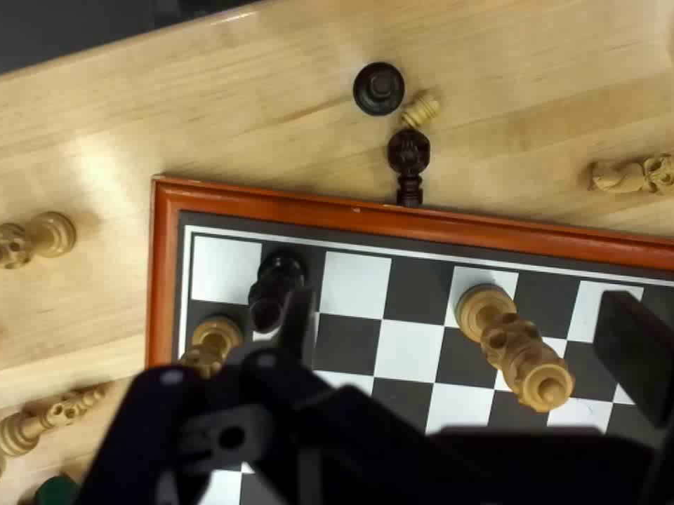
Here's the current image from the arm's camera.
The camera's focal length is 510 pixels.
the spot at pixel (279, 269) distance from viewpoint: 0.292 m
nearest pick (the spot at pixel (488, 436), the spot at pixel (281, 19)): the spot at pixel (488, 436)
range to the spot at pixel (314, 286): 0.319 m
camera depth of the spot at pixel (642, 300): 0.313 m
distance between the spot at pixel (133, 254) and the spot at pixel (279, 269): 0.110 m
